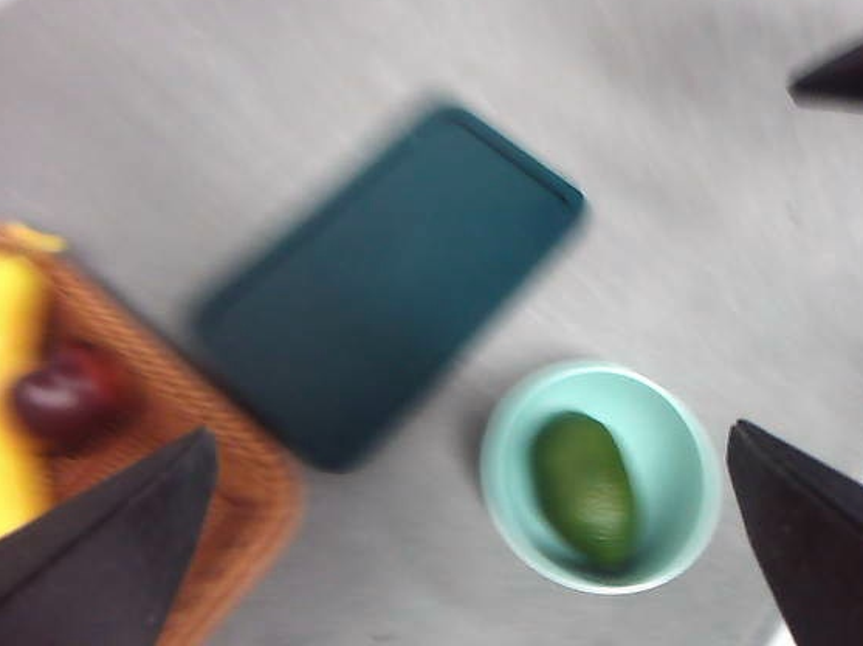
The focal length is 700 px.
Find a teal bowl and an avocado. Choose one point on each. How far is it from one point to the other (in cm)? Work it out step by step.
Teal bowl: at (668, 451), depth ≈ 40.3 cm
Avocado: at (584, 494), depth ≈ 38.9 cm
Gap across the image ≈ 5.4 cm
Depth gap = 40.3 − 38.9 = 1.4 cm
Straight-line distance = √(gap across the image² + depth gap²) = √(5.4² + 1.4²) = 5.6 cm
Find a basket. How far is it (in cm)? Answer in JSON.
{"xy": [254, 510], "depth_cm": 41.1}
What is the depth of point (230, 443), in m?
0.394
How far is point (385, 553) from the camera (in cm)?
41.8
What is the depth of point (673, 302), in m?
0.486
